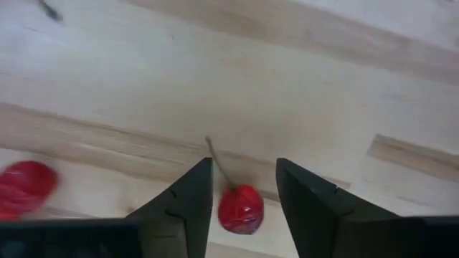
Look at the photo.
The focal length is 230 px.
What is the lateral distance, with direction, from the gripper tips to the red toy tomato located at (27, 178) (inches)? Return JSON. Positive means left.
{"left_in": 4.1}
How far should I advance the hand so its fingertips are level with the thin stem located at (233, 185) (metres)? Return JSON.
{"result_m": 0.010}
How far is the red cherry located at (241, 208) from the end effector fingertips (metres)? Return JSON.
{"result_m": 0.019}
